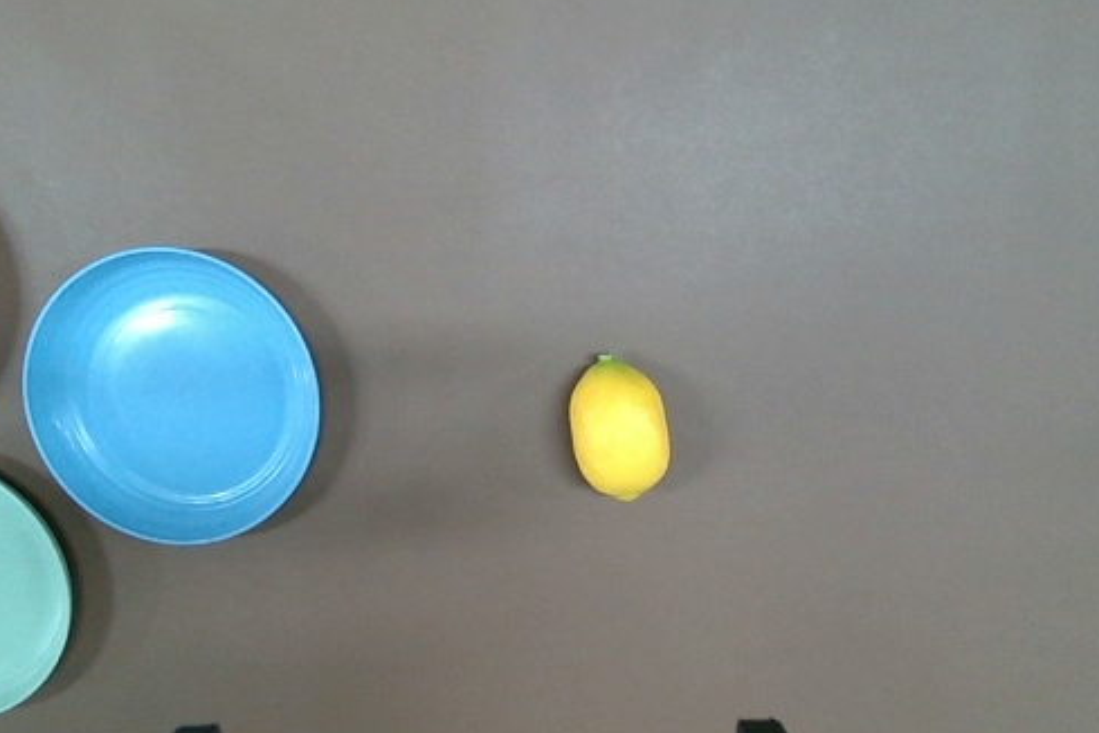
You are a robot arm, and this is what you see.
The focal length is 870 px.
length the lemon at pixel 619,430 please
(in millimeters) A rough figure will do. Just the number.
89

I need the width of the blue plate at pixel 171,392. (in millimeters) A rough figure will do. Just the number.
200

Teleop here, how wide is the lemon at pixel 619,430 so I can set the jaws (millimeters)? A rough figure will do. Just the number.
62

Estimate the real-world distance between the blue plate at pixel 171,392 and the lemon at pixel 619,430. (in millimeters) A rough figure will do. Just the number.
304

